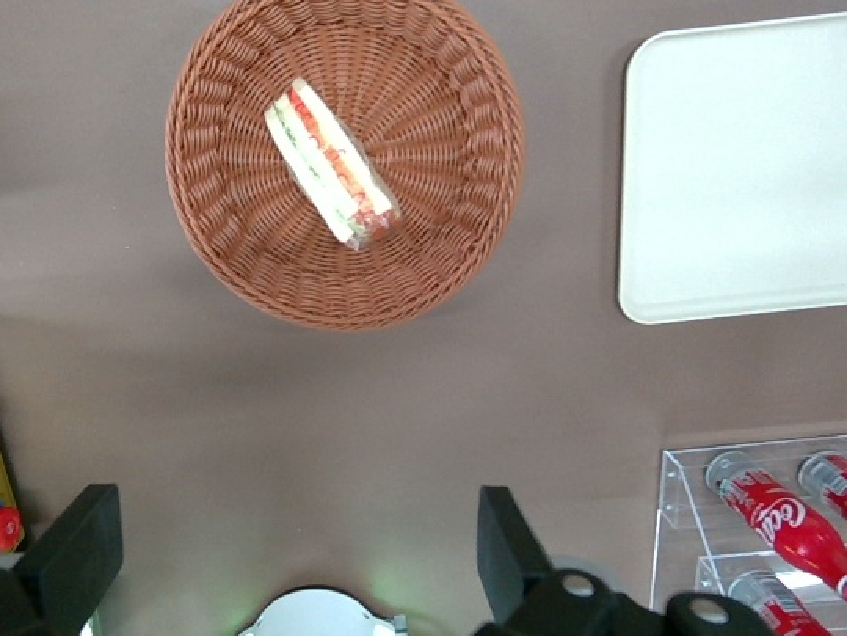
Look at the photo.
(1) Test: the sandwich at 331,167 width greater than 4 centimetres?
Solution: Yes
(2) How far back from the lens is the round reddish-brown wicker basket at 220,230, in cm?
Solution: Approx. 53.7 centimetres
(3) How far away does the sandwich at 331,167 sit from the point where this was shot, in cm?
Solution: Approx. 45.7 centimetres
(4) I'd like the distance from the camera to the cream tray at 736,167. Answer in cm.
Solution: Approx. 55.7 centimetres
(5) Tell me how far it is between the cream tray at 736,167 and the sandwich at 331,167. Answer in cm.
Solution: Approx. 38.4 centimetres
